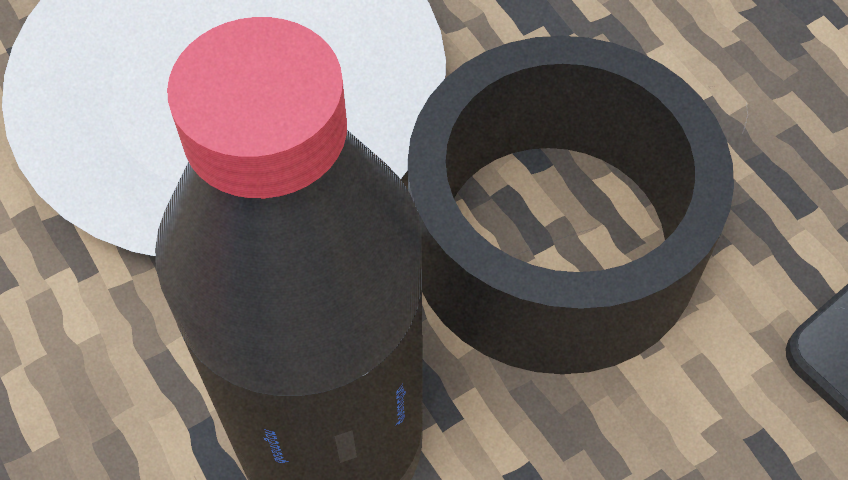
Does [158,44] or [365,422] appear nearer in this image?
[365,422]

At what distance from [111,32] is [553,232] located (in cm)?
18.2

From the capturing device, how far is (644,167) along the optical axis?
0.38 meters

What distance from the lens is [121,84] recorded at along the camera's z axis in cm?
40.7

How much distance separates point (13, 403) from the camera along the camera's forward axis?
1.149 feet

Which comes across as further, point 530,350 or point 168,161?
point 168,161

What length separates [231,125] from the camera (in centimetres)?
18.5

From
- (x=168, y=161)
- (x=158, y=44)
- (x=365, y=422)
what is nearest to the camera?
(x=365, y=422)

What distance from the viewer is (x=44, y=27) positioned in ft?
1.34

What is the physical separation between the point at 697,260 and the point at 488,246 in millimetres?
61

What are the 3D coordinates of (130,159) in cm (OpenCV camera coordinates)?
(-10.3, -2.8, 39.0)

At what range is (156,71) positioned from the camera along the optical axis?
41.0 cm

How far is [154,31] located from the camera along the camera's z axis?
1.378 ft

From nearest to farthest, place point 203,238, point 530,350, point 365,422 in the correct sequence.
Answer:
point 203,238
point 365,422
point 530,350

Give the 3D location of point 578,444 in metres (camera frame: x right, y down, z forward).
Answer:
(0.048, 0.063, 0.343)

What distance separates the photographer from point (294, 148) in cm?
18.4

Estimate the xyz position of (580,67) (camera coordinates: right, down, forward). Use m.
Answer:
(0.051, -0.056, 0.357)

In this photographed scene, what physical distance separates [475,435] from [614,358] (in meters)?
0.05

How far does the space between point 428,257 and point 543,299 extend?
0.04 m

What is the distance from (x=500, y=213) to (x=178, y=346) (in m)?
0.12

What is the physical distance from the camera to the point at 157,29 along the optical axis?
42.0 centimetres

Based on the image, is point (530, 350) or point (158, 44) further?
point (158, 44)

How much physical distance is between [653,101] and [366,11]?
122mm
